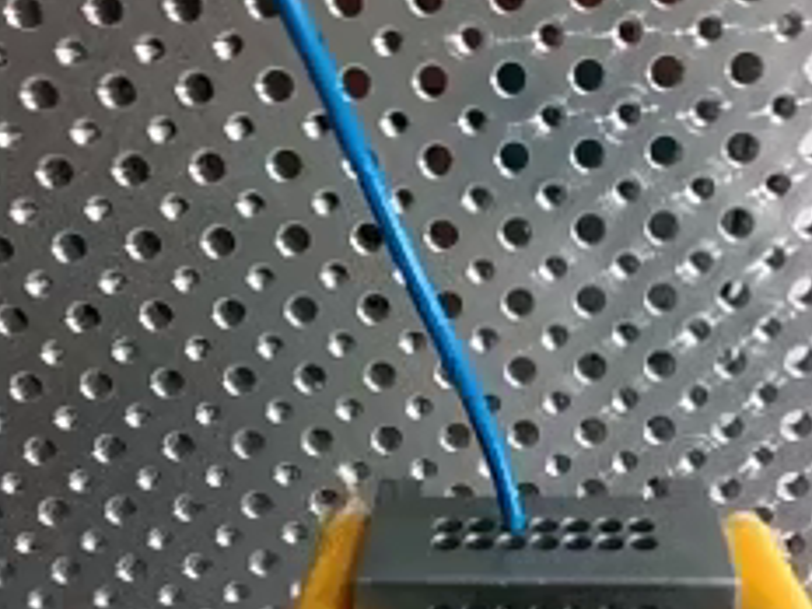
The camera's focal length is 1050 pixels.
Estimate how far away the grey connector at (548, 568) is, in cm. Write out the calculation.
Physical size ≈ 4.1 cm
Opposite edges: (355, 568), (733, 568)
Size in pixels = 733 − 355 = 378 px
Distance = focal length × physical size ÷ size in pixels = 1050 × 4.1 ÷ 378 = 11.4 cm
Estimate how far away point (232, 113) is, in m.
0.275
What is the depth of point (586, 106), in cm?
27.5
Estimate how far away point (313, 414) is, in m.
0.306
